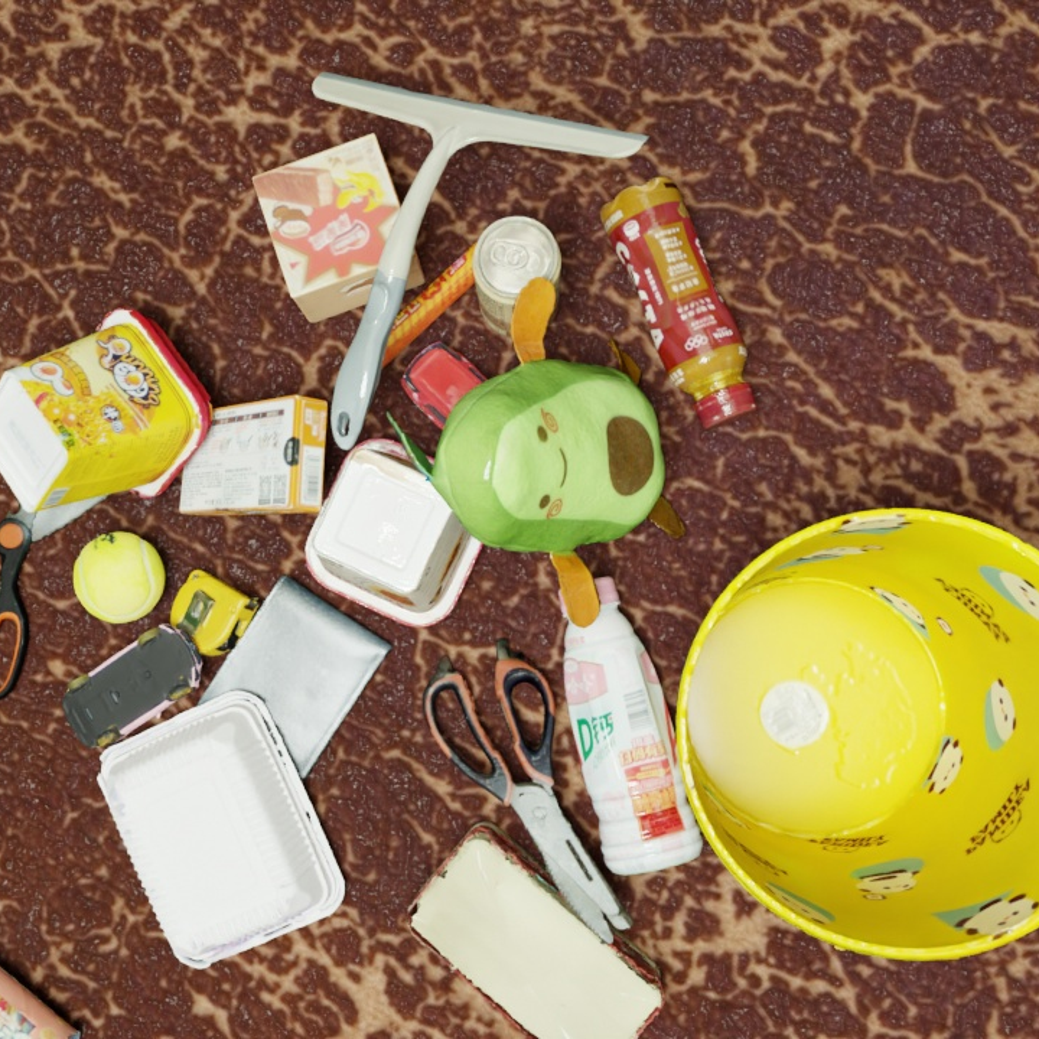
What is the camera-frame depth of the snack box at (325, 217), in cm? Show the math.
Opposite edges: (311, 154), (365, 304)
True size across the line of sight ≈ 11.4 cm
Apparent size = √((365 - 311)² + (304 - 154)²) = 159 px
Focal length ≈ 1320 px
Distance = focal length · true size / apparent size = 1320 · 11.4 / 159 = 94.6 cm
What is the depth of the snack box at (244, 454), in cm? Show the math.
Opposite edges: (184, 466), (324, 466)
True size across the line of sight ≈ 9.8 cm
Apparent size = 324 - 184 = 140 px
Distance = focal length · true size / apparent size = 1320 · 9.8 / 140 = 92.4 cm
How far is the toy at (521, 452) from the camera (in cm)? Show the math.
Opposite edges: (393, 422), (592, 622)
True size across the line of sight ≈ 18.2 cm
Apparent size = √((592 - 393)² + (622 - 422)²) = 282 px
Distance = focal length · true size / apparent size = 1320 · 18.2 / 282 = 85.2 cm
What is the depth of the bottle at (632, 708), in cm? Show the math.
Opposite edges: (596, 580), (671, 868)
True size across the line of sight ≈ 20.4 cm
Apparent size = √((671 - 596)² + (868 - 580)²) = 298 px
Distance = focal length · true size / apparent size = 1320 · 20.4 / 298 = 90.4 cm
